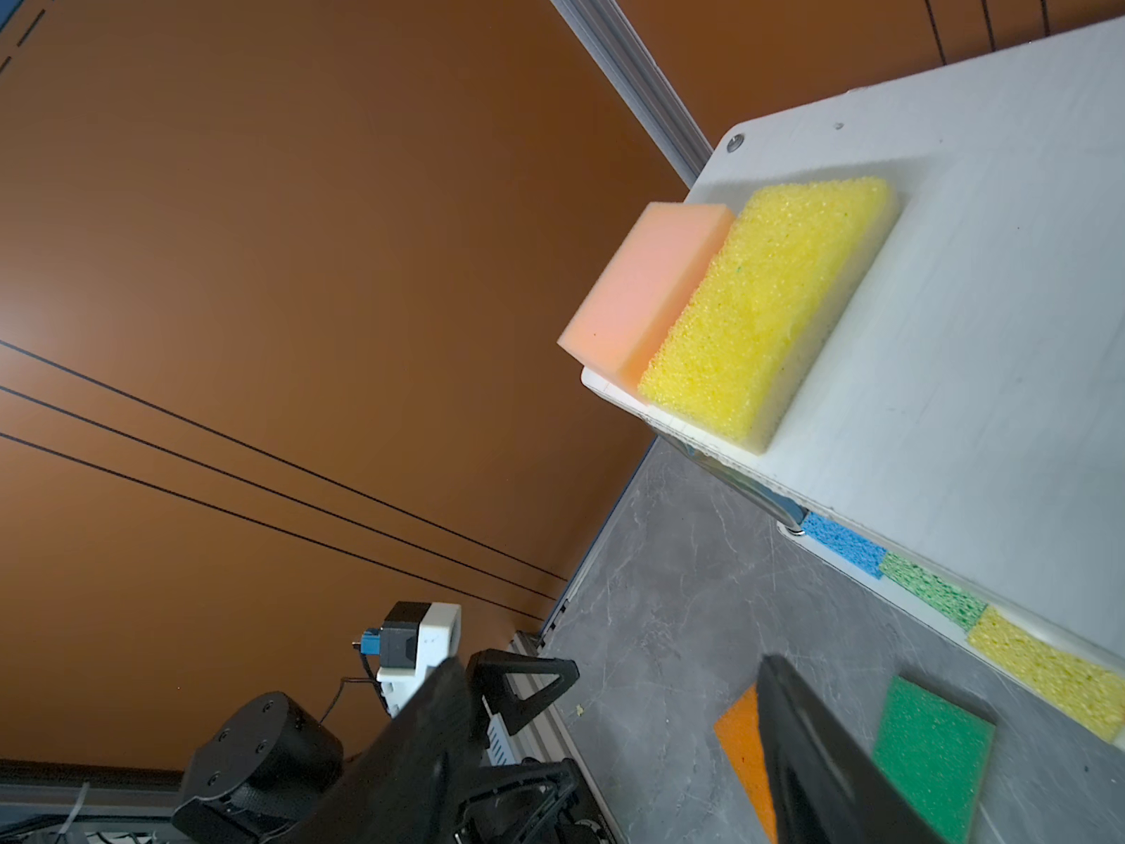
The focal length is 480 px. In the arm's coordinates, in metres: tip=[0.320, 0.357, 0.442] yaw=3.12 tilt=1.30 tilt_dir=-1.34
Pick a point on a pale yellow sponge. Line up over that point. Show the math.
Pale yellow sponge: at (736, 353)
Spot straight below the gripper: (1013, 811)
Offset right in the image: about 0.021 m, after correcting for the viewing angle (in raw pixels, the point is left of the landing spot)
Offset up in the image: about 0.123 m
Image right, in the arm's axes = (cos(yaw), sin(yaw)) = (cos(3.12), sin(3.12)) = (-1.000, 0.022)
Image up, in the arm's axes = (-sin(yaw), cos(yaw)) = (-0.022, -1.000)
Move = offset right * image right + offset up * image up = 0.021 * (-1.000, 0.022) + 0.123 * (-0.022, -1.000) = (-0.024, -0.123) m
Goal = tip + move = (0.320, 0.357) + (-0.024, -0.123) = (0.296, 0.234) m
Length of the move = sqrt((-0.024)^2 + (-0.123)^2) = 0.125 m
Lined up before moving (within 0.02 m)? 0.125 >= 0.02, so no
